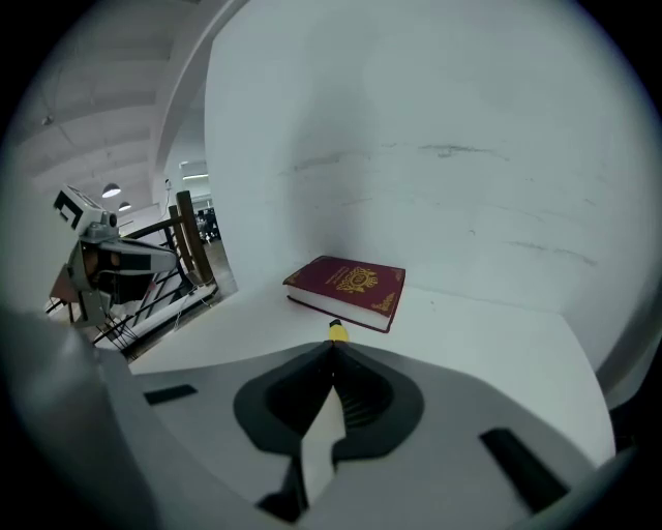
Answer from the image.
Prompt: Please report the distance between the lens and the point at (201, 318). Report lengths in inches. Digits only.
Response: 11.4

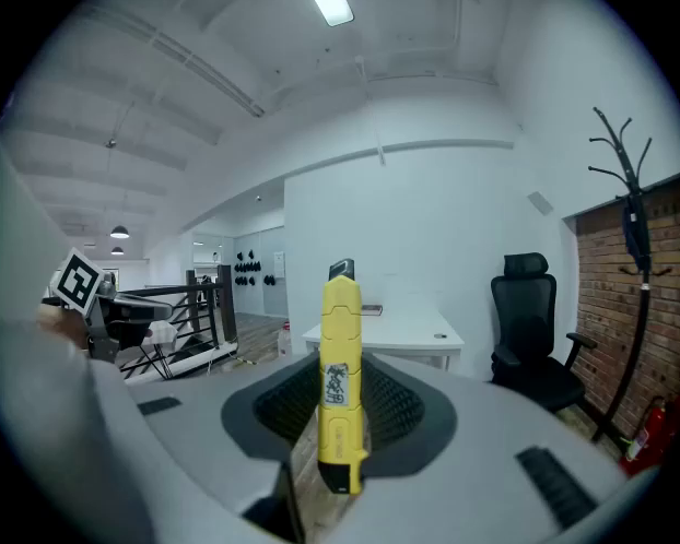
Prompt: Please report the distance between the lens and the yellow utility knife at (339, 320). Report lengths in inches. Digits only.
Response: 4.3

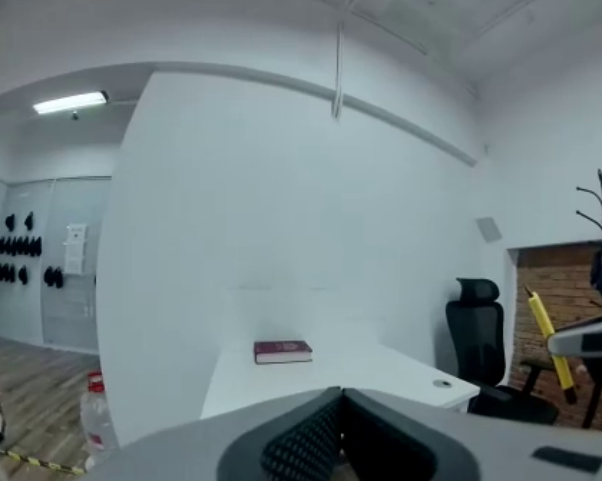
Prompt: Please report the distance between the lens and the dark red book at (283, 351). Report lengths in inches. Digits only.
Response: 31.0

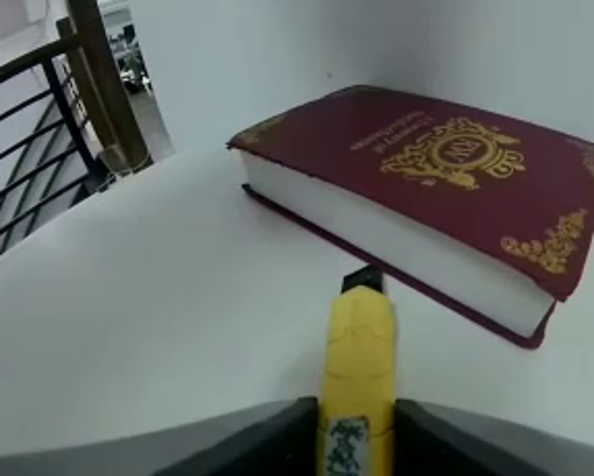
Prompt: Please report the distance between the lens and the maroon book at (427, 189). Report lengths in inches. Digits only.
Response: 5.5

